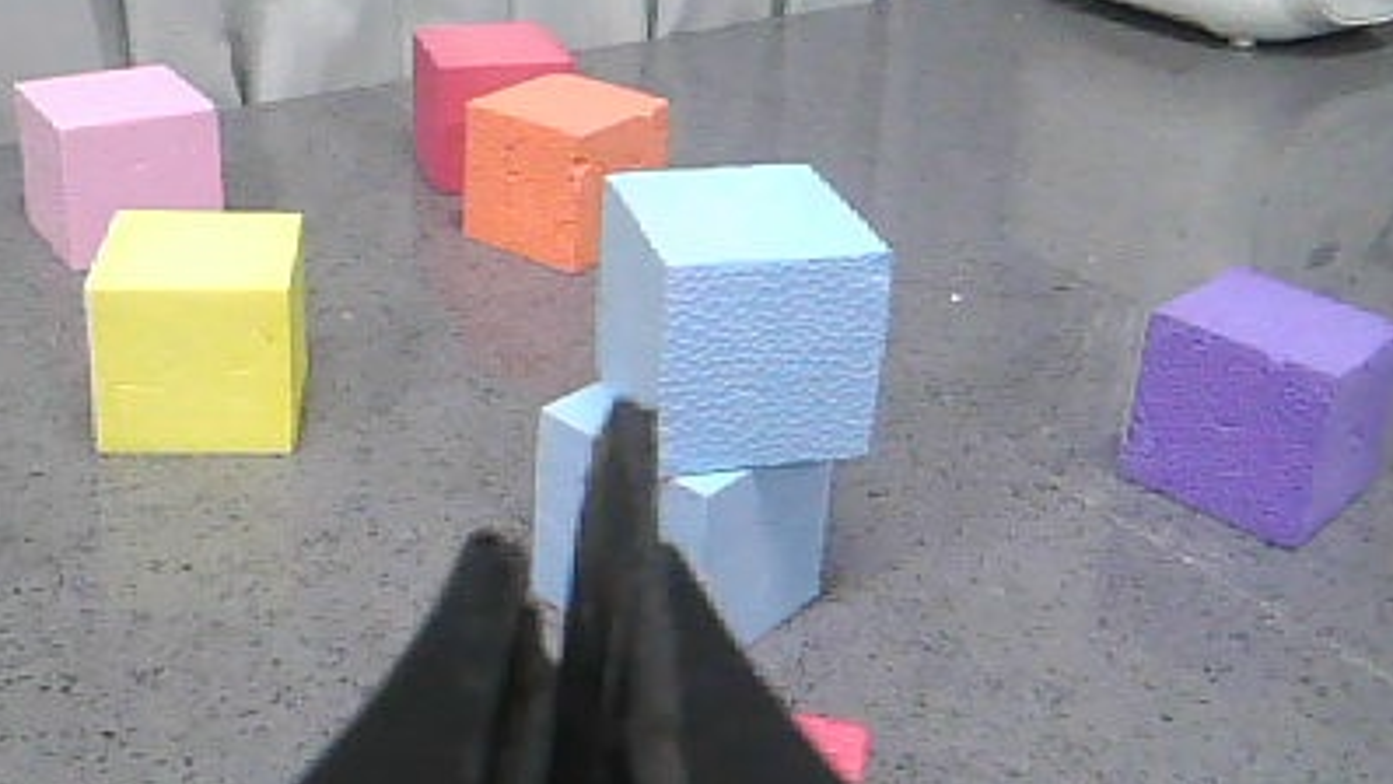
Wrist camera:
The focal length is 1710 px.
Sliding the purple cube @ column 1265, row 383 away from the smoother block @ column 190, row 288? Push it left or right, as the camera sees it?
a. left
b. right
b. right

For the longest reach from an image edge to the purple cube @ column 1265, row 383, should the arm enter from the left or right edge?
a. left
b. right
a. left

